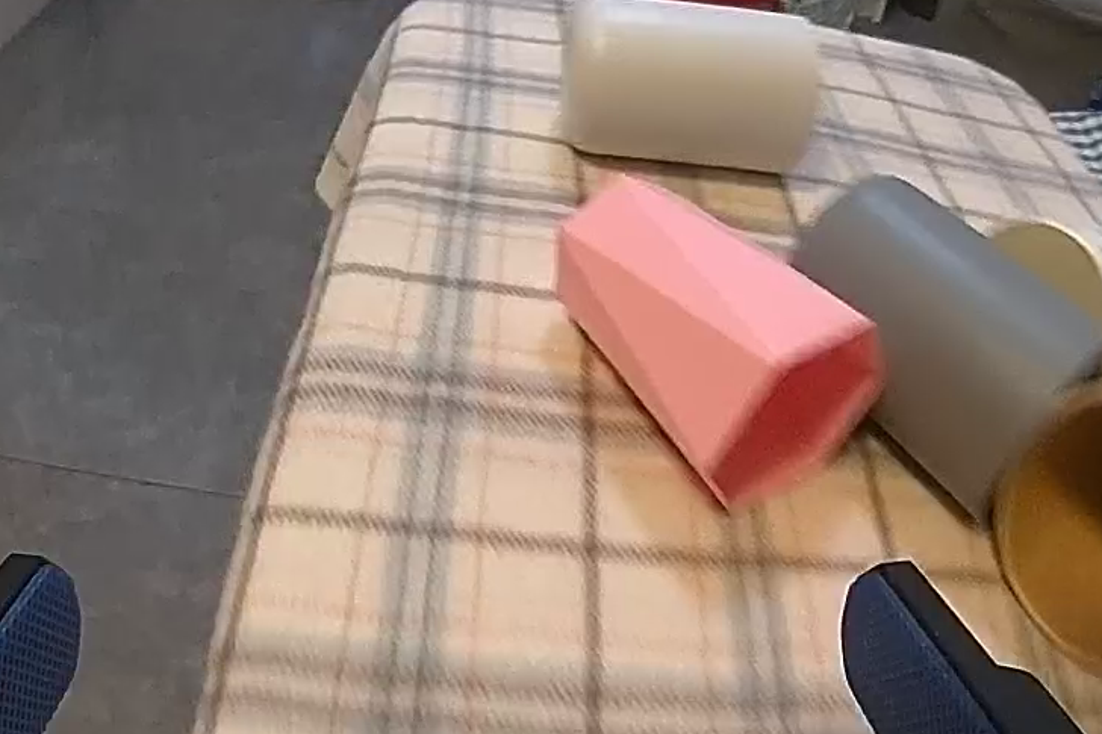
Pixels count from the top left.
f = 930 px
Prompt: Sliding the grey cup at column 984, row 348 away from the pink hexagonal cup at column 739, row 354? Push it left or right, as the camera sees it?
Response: right

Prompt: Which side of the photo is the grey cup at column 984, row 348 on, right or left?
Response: right

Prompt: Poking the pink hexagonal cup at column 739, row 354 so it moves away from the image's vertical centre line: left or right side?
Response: left

